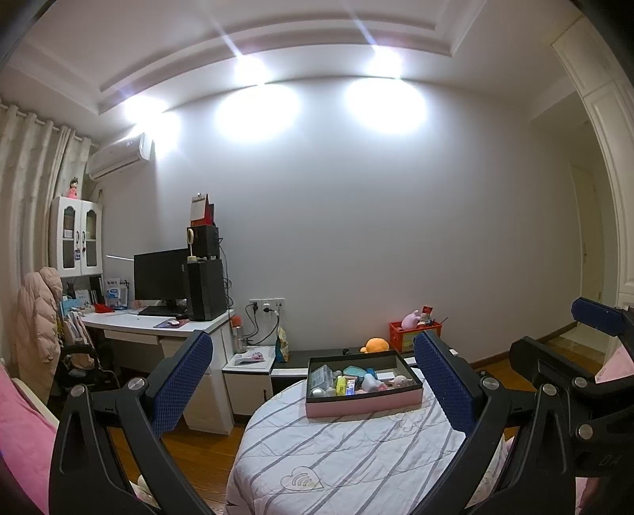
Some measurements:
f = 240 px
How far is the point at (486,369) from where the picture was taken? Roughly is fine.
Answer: 155 cm.
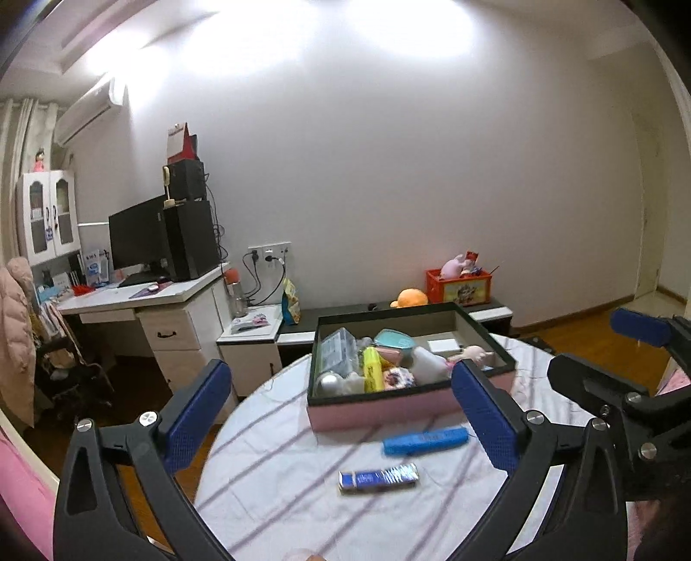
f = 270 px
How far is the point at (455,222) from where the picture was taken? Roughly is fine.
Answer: 139 cm.
